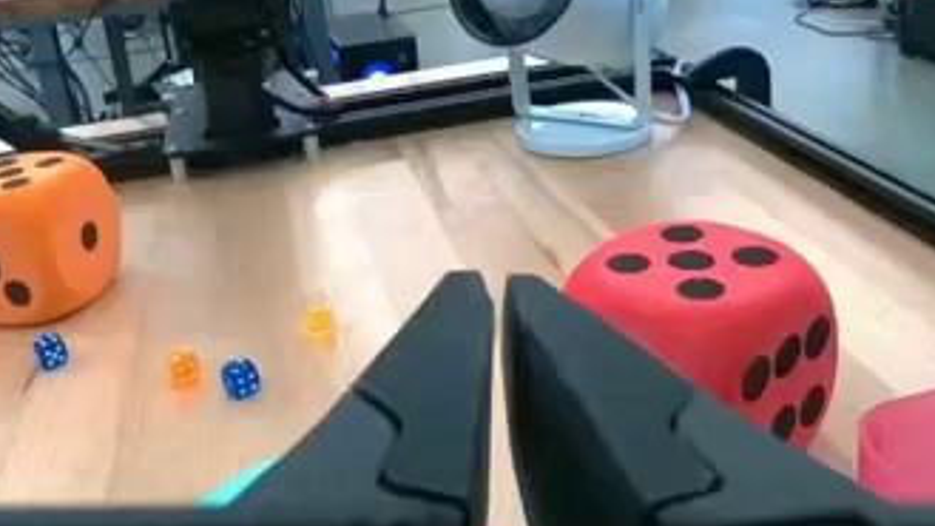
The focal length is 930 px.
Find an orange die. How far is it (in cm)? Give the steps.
Position in the image: (26, 231)
Opposite edges: (24, 154), (24, 322)
Size in pixels = 322 - 154 = 168 px
Actual size: about 9.6 cm
Depth = focal length * actual size / size in pixels = 930 * 9.6 / 168 = 53.1 cm
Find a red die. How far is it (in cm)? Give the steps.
Position in the image: (700, 288)
Opposite edges: (617, 238), (834, 373)
Size in pixels = sqrt((834 - 617)^2 + (373 - 238)^2) = 256 px
Actual size: about 9.2 cm
Depth = focal length * actual size / size in pixels = 930 * 9.2 / 256 = 33.4 cm
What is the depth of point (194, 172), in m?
0.733
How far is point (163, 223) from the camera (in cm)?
64.8
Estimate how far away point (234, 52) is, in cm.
73.9
